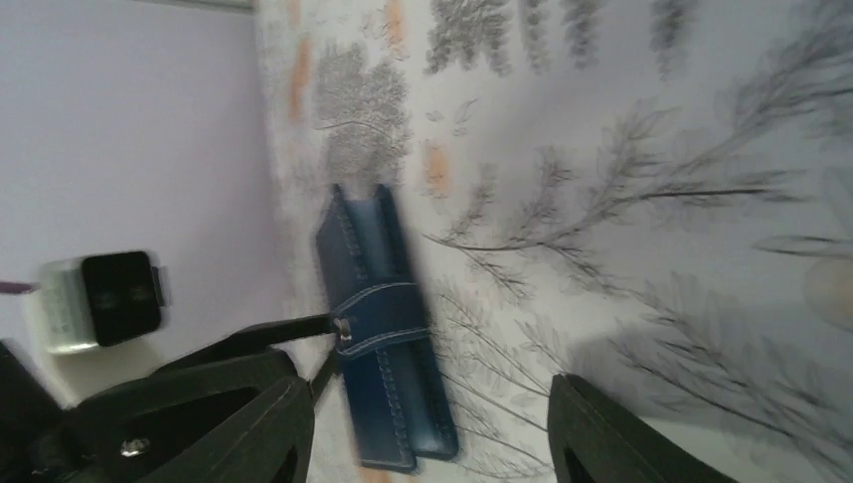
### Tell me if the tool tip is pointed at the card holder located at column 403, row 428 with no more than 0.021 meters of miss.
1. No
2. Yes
1

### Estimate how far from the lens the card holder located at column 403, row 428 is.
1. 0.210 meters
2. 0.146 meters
2

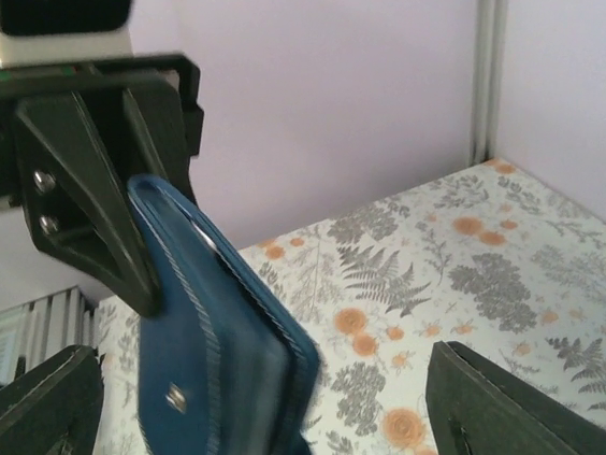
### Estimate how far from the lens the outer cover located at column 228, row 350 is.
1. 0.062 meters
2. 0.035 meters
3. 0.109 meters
3

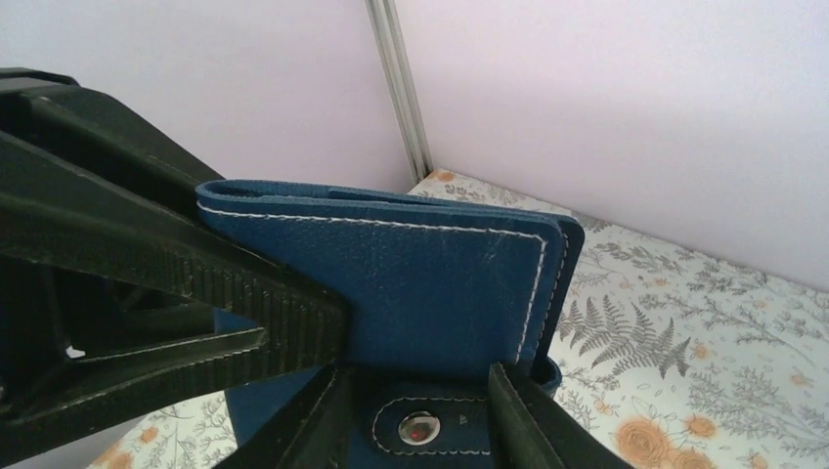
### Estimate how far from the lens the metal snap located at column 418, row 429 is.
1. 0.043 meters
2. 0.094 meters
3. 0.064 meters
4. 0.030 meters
2

